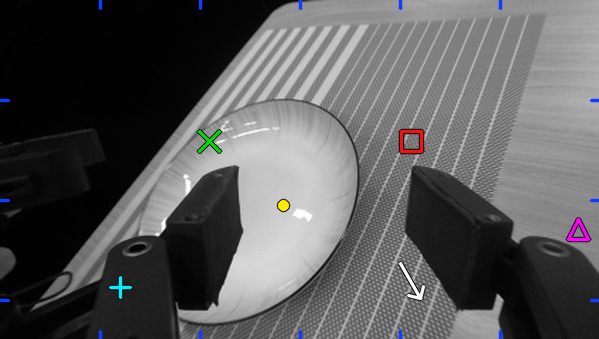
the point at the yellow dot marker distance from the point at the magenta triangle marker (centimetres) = 17.2
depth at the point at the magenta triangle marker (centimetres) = 15.6
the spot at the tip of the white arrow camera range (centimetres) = 16.6
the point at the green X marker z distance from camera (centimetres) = 27.9
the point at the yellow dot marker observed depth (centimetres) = 23.2
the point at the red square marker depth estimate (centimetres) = 22.3
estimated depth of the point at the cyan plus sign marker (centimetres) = 5.7
